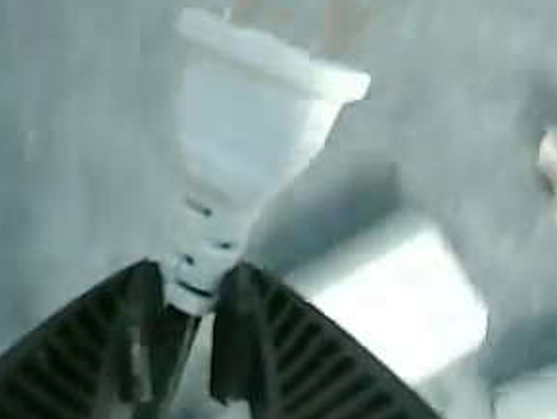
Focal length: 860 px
How far off is point <217, 50> from whoever took this picture (mm)? A rough figure will do. Digits only.
98
Find the distance between point <509, 49> and point <217, 50>. Report lengths in mm. A rough figure will do. Digits only.
132
51 millimeters: is point <281, 308> farther than that from the camera? Reply YES or NO.
YES.
What's the camera's distance to point <47, 416> (mm)? A rough figure will do. Digits only.
97
Looking at this photo, what's the depth of point <544, 49> (mm)? A rough figure will do. Digits only.
212
distance camera point <342, 189>
Report lengths in mm. A rough figure will do. Digits only.
213
distance from camera to point <319, 266> (mm)? A rough figure will do. Digits only.
215
Find the distance between point <509, 49> and the camera. Report lengths in mm. A rough figure will do. Digits only.
212
